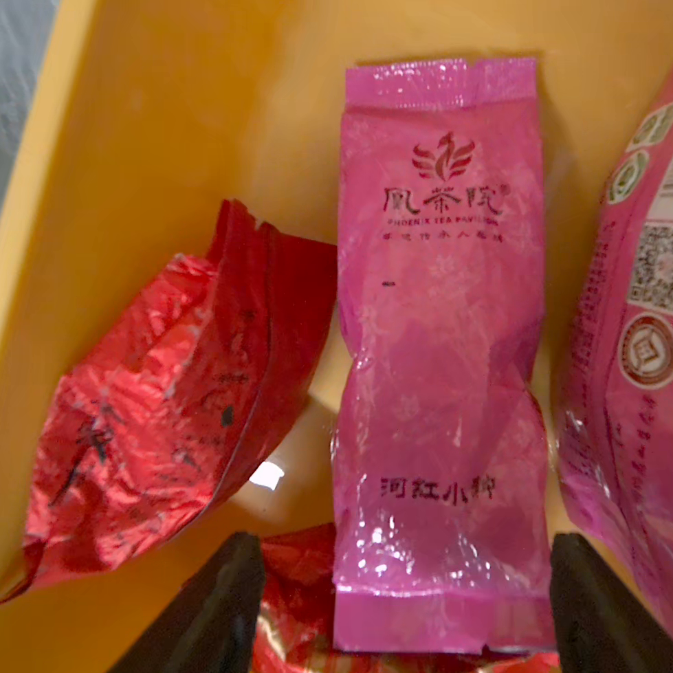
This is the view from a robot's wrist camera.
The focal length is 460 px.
Relative to the gripper, how far over to the left or right is the red sachet located at (179,401) in centimeters? Positive means right.
-4.5
How far is the magenta tea bag located at (440,453) from my fingertips in centimeters?
2.1
How far does the hand need to go straight ahead to be even with the red sachet located at (179,401) in centimeters?
1.3
In the wrist camera image, does the gripper need to move up or down to point straight at the red sachet located at (179,401)?
up
